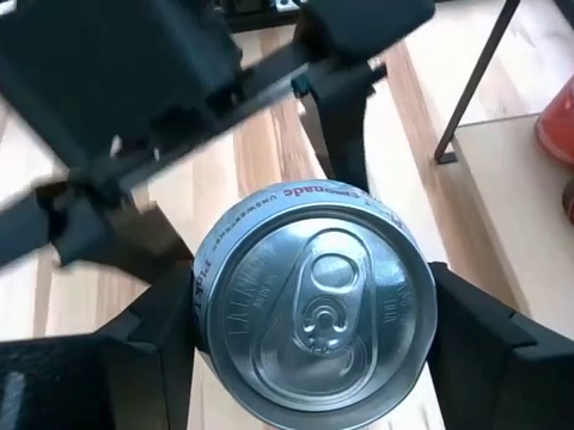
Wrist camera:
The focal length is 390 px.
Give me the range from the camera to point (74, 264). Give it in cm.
About 14 centimeters

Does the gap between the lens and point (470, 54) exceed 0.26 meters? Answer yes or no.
Yes

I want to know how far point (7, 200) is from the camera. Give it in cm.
About 39 centimeters

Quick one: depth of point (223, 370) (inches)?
About 3 inches

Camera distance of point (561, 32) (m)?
About 0.46 meters

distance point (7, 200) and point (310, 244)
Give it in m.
About 0.42 meters

